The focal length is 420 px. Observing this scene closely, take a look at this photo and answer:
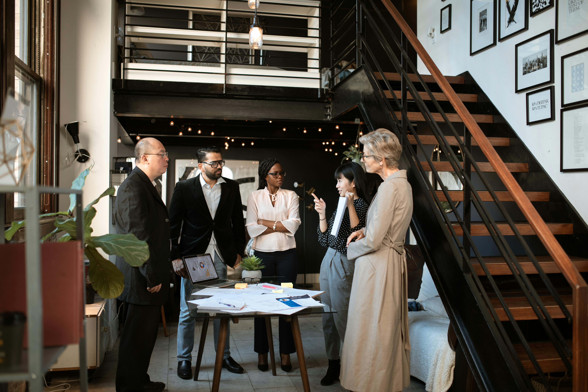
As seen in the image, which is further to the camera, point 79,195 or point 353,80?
point 353,80

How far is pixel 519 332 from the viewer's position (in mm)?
2055

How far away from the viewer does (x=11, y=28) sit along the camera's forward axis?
2754 mm

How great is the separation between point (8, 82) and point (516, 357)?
11.2 ft

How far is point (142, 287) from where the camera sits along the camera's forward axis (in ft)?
9.02

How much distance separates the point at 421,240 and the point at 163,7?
3696 millimetres

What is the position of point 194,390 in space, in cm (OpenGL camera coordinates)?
(-79, -153, -329)

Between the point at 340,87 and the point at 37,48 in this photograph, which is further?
the point at 340,87

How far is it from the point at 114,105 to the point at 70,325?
3.83 metres

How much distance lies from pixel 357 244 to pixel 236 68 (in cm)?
355

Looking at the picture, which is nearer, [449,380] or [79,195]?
[79,195]

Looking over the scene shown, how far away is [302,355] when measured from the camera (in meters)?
2.75

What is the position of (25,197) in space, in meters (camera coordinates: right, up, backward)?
(-0.66, 0.00, -1.02)

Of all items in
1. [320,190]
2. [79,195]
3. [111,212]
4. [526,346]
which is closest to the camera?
[79,195]

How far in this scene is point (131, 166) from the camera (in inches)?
183

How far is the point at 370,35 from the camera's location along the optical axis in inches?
353

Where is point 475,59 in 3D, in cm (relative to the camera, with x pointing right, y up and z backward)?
(197, 149, -455)

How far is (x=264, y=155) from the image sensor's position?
8016mm

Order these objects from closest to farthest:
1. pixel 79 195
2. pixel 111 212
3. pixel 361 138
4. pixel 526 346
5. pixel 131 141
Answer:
pixel 79 195
pixel 526 346
pixel 361 138
pixel 111 212
pixel 131 141

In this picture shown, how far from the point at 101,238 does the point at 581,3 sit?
373 centimetres

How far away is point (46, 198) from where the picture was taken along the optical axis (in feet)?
12.4

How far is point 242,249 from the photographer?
3811mm

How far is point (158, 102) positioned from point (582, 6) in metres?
3.97
